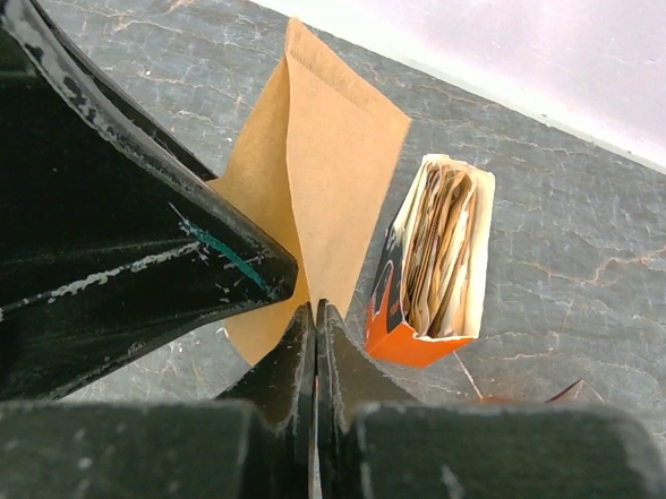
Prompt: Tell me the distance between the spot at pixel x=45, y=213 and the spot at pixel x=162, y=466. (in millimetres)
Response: Approximately 75 millimetres.

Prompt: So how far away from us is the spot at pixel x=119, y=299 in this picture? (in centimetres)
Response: I'd estimate 10.6 centimetres.

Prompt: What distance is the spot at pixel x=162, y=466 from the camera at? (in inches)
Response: Close to 1.2 inches.

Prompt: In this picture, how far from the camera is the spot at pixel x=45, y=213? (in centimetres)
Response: I'd estimate 8.9 centimetres.

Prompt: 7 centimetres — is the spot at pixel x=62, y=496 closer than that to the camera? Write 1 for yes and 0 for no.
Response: 1

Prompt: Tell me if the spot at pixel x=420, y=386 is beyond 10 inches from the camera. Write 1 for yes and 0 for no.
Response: 1

